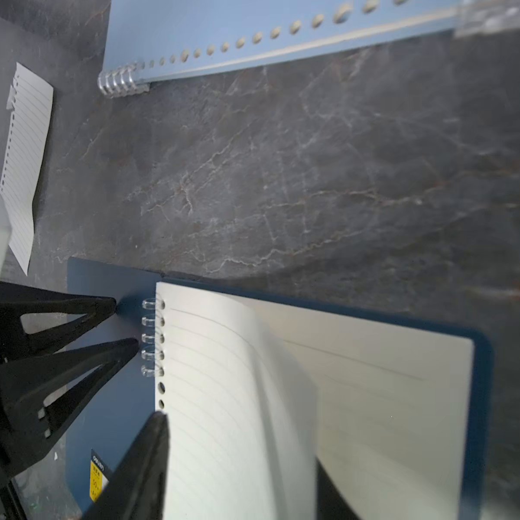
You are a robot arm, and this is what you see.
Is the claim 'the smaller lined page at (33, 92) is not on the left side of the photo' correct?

no

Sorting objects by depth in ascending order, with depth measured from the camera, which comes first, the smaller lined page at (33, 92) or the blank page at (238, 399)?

the blank page

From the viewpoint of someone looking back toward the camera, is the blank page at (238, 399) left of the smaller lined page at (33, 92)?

yes

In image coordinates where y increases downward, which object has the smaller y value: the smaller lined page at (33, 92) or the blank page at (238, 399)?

the smaller lined page

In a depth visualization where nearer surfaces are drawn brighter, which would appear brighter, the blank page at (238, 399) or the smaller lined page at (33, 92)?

the blank page

